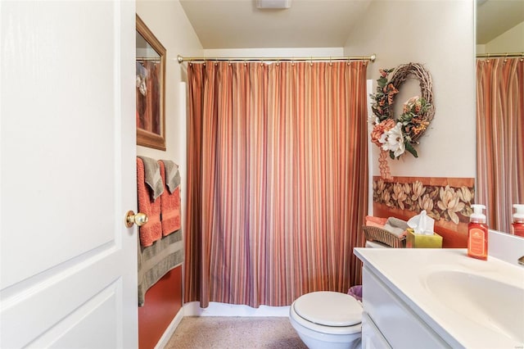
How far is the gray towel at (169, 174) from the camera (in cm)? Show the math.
Opposite edges: (166, 159), (172, 193)
Real span ≈ 21.4 cm
Apparent span = √((172 − 166)² + (193 − 159)²) = 35 px
Focal length ≈ 220 px
Distance from the camera = focal length × real span ÷ apparent span = 220 × 21.4 ÷ 35 = 134.5 cm
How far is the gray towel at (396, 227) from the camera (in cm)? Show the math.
Opposite edges: (385, 223), (406, 230)
Real span ≈ 12.8 cm
Apparent span = √((406 − 385)² + (230 − 223)²) = 22 px
Distance from the camera = focal length × real span ÷ apparent span = 220 × 12.8 ÷ 22 = 128.0 cm
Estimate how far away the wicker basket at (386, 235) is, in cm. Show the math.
Opposite edges: (363, 230), (405, 243)
Real span ≈ 24.7 cm
Apparent span = √((405 − 363)² + (243 − 230)²) = 44 px
Distance from the camera = focal length × real span ÷ apparent span = 220 × 24.7 ÷ 44 = 123.5 cm
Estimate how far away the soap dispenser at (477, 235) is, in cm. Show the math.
Opposite edges: (477, 204), (477, 259)
Real span ≈ 19.9 cm
Apparent span = 259 − 204 = 55 px
Distance from the camera = focal length × real span ÷ apparent span = 220 × 19.9 ÷ 55 = 79.6 cm
